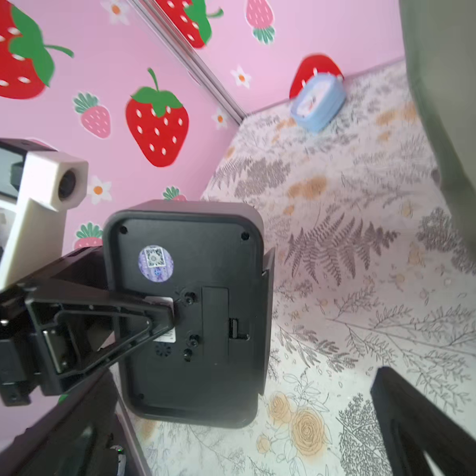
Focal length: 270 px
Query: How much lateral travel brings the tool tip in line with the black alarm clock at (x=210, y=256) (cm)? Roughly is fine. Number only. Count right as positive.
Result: -2
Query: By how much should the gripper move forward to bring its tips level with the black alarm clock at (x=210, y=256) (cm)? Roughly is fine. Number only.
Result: 6
